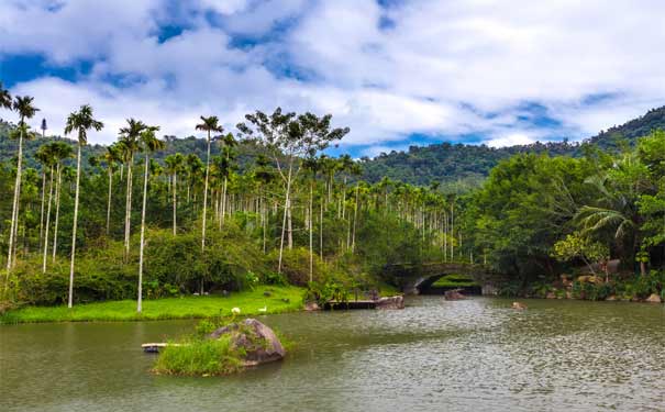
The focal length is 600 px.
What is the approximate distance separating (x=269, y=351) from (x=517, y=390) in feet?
39.1

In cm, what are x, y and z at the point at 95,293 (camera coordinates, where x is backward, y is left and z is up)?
(-5619, 2236, -828)

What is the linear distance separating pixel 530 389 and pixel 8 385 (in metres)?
21.4

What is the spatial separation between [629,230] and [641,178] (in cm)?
688

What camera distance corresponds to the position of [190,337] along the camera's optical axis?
30156 mm

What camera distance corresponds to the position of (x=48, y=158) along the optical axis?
57.9 m

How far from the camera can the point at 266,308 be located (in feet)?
187

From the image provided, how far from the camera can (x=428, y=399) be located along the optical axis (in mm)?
21594

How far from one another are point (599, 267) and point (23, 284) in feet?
224

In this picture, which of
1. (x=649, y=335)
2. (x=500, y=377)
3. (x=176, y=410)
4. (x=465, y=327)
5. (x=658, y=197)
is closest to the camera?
(x=176, y=410)

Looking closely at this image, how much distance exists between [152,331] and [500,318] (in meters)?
29.3

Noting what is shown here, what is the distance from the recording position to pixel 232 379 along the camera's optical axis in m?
25.6

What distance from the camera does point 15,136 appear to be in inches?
2125

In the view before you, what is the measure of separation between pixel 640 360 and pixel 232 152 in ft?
187

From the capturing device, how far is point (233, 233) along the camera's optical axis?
65438 millimetres

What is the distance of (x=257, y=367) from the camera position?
91.8ft

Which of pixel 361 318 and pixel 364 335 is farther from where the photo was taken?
pixel 361 318

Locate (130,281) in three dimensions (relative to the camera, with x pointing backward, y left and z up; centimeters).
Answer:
(-5734, 1944, -729)

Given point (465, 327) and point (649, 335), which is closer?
point (649, 335)

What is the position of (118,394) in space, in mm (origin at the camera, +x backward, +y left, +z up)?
(-22922, 8234, -7263)

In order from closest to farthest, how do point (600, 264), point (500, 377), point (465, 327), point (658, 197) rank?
point (500, 377)
point (465, 327)
point (658, 197)
point (600, 264)

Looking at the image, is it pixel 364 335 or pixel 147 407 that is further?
pixel 364 335

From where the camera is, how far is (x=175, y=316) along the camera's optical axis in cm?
5138
